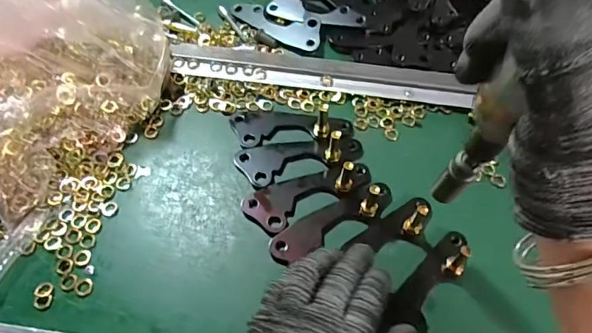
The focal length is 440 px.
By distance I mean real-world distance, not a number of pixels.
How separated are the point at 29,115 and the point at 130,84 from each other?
0.279ft

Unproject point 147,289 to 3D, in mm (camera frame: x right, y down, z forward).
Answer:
(-109, 91, 327)

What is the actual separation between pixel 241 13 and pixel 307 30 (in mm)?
78

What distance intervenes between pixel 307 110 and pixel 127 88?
166 millimetres

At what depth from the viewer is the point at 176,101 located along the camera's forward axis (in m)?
0.422

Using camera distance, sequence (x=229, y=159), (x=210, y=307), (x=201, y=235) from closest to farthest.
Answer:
1. (x=210, y=307)
2. (x=201, y=235)
3. (x=229, y=159)

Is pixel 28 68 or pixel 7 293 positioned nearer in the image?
pixel 7 293

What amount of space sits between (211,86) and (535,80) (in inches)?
13.13

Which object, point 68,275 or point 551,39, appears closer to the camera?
point 551,39

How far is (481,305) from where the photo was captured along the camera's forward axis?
12.91 inches

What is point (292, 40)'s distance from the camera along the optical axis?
1.517 ft

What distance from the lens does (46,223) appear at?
13.99 inches

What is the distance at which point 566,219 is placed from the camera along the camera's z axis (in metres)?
0.181

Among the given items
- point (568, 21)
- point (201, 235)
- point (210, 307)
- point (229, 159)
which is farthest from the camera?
point (229, 159)

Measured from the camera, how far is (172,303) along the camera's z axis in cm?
32.2

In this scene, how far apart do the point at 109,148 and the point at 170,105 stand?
6.8cm

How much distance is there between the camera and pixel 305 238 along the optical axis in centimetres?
35.2

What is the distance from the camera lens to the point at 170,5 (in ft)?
1.605

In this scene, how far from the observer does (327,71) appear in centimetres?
44.1

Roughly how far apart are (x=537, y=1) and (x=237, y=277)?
267 millimetres

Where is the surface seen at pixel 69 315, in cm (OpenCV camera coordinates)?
(-16.4, 10.8, 32.1)

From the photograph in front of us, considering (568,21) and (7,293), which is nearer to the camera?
(568,21)

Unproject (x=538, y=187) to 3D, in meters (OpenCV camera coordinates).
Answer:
(0.097, 0.008, 0.177)
